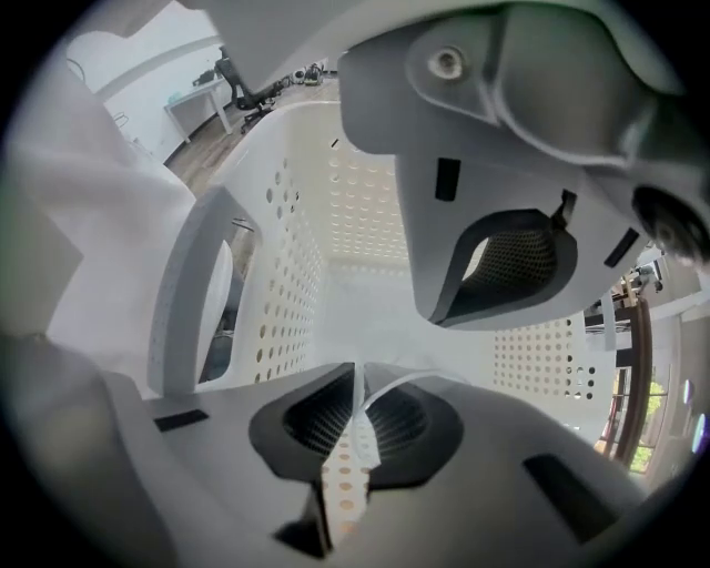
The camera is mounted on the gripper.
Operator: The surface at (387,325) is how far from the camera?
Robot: 24.6 cm.
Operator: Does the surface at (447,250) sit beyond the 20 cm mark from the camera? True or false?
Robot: False.
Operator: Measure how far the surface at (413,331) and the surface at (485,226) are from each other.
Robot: 20.9 cm.
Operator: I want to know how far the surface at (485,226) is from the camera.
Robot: 6.5 cm.
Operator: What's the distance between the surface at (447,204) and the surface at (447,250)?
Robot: 2.5 cm.
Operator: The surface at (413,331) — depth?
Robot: 24.6 cm.
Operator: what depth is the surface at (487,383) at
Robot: 22.6 cm.
